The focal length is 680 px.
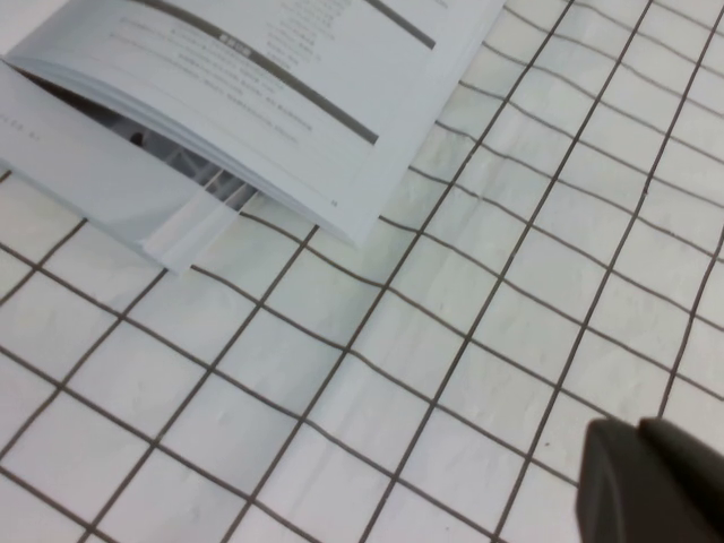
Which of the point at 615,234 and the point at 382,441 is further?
the point at 615,234

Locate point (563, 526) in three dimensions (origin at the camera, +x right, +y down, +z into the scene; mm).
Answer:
(91, 108, 310)

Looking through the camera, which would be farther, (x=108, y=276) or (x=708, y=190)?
(x=708, y=190)

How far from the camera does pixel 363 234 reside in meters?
0.364

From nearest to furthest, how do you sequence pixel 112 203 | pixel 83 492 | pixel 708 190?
pixel 83 492, pixel 112 203, pixel 708 190

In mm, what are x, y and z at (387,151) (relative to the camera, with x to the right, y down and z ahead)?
(16, -76, 388)

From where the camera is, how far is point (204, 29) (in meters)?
0.370

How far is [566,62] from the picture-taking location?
0.454 m

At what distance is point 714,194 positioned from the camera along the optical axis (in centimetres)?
42.0

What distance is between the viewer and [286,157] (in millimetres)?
361

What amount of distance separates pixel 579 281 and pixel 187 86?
0.231 metres

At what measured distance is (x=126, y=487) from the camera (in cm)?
28.8

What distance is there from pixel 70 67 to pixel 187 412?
185mm

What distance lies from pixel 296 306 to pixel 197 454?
0.084 meters

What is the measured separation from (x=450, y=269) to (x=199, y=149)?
143 millimetres

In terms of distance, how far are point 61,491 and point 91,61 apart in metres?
0.209

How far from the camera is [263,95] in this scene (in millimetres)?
367

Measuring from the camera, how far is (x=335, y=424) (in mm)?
314

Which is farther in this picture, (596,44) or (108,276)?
(596,44)

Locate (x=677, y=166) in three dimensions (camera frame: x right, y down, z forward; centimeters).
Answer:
(19.5, -7.3, 42.6)

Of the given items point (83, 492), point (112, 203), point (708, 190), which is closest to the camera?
point (83, 492)

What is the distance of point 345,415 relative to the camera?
12.45 inches

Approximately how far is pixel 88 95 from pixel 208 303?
12.7 cm
